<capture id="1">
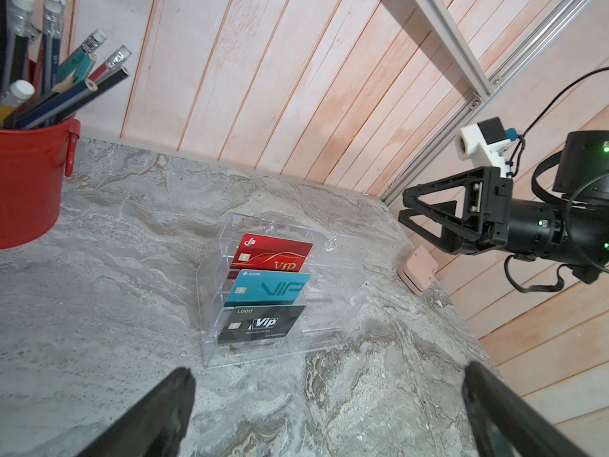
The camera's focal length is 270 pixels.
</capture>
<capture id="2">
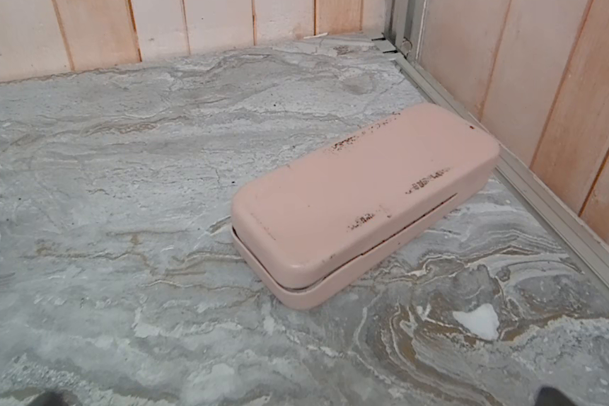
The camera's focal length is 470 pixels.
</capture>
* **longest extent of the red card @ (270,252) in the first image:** 8.0 centimeters.
